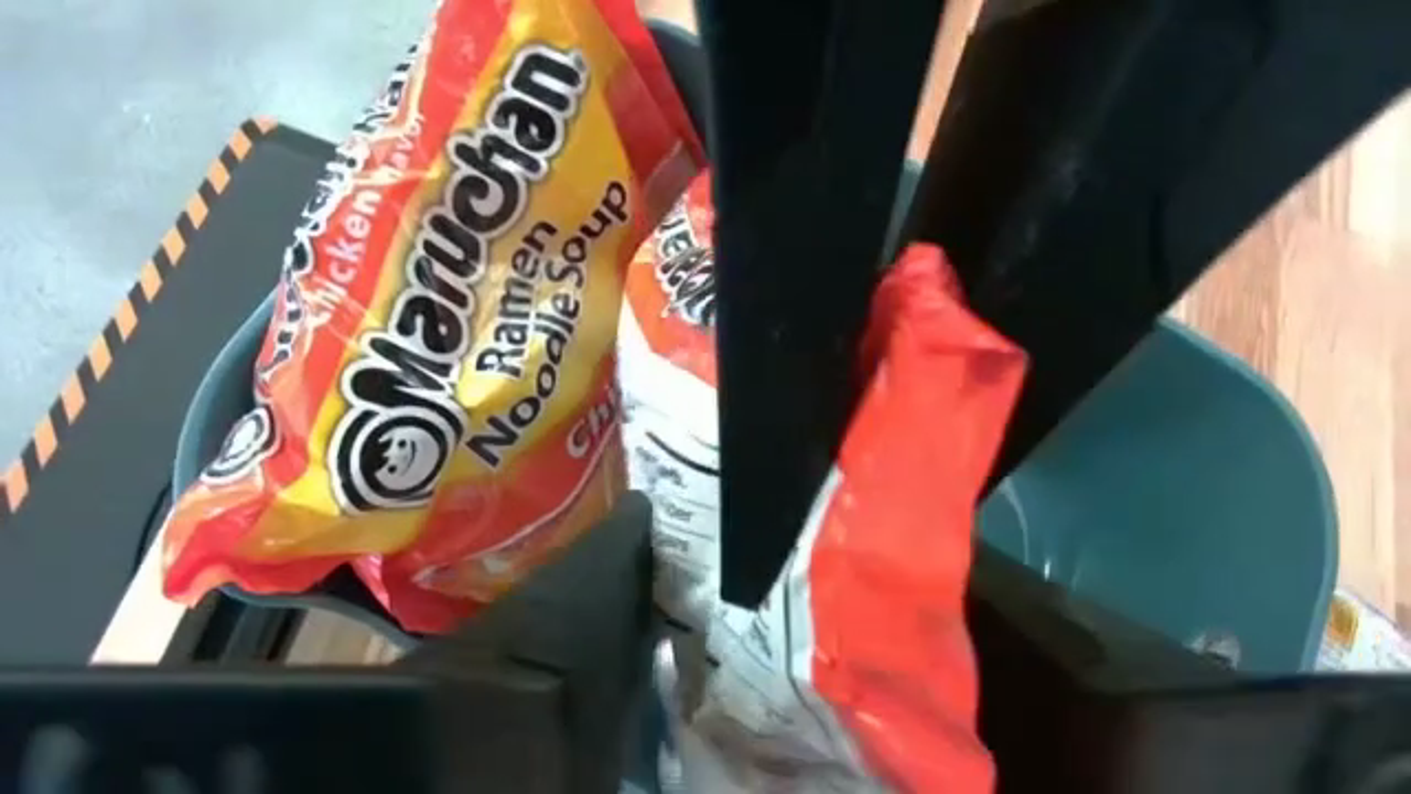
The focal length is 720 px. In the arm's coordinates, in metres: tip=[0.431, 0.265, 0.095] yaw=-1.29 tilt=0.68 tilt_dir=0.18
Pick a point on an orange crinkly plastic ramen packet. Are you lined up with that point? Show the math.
Orange crinkly plastic ramen packet: pixel (442, 351)
Going straight down, the gripper lands at: (776, 527)
Error right in the image ≈ -0.056 m
Error up in the image ≈ 0.031 m
Image right, in the arm's axes = (cos(yaw), sin(yaw)) = (cos(-1.29), sin(-1.29)) = (0.277, -0.961)
Image up, in the arm's axes = (-sin(yaw), cos(yaw)) = (0.961, 0.277)
Move = error right · image right + error up · image up = -0.056 · (0.277, -0.961) + 0.031 · (0.961, 0.277) = (0.014, 0.062) m
New position = tip + move = (0.431, 0.265) + (0.014, 0.062) = (0.445, 0.327) m
Length of the move = √(0.014² + 0.062²) = 0.064 m
Lined up (within 0.02 m)? 0.064 ≥ 0.02, so no
